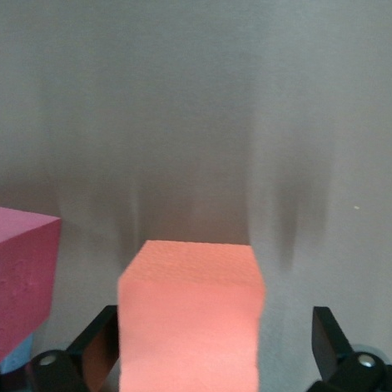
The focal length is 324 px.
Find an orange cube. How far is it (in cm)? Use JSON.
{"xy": [190, 317], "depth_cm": 12.2}
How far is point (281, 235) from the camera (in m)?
0.190
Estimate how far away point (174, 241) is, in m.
0.182
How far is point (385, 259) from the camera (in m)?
0.197
